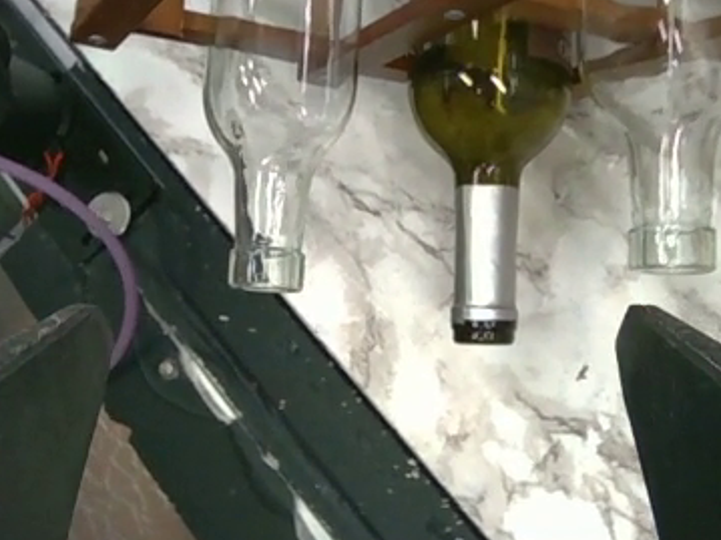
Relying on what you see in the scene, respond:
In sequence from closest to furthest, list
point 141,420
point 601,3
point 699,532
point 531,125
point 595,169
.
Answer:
point 699,532
point 601,3
point 531,125
point 595,169
point 141,420

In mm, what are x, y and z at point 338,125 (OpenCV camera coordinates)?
(-9, -59, 353)

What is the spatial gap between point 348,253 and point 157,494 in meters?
0.18

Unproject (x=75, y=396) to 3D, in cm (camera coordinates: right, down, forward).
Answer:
(-4.4, 1.9, 13.8)

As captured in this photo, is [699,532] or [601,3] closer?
[699,532]

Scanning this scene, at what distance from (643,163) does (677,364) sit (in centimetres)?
20.5

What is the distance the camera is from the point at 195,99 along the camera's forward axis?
53.0 cm

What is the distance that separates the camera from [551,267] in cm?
45.3

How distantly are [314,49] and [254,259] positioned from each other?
88 mm

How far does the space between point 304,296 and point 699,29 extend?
267 millimetres

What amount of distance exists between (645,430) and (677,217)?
18.2cm

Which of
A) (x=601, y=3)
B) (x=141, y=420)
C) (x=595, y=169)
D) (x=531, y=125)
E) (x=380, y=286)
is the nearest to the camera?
(x=601, y=3)

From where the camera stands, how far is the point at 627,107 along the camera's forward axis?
0.31m

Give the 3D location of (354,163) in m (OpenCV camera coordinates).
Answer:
(-0.003, -0.061, 0.493)

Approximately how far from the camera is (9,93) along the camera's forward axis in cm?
47.6

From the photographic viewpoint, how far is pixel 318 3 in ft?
1.13

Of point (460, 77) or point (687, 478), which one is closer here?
point (687, 478)

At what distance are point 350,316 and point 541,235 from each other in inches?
4.45

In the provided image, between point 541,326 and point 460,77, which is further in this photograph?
point 541,326

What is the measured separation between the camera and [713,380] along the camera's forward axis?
0.347ft

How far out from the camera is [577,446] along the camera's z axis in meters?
0.44

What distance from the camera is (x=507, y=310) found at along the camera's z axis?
1.221 ft

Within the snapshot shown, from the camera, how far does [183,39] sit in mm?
384
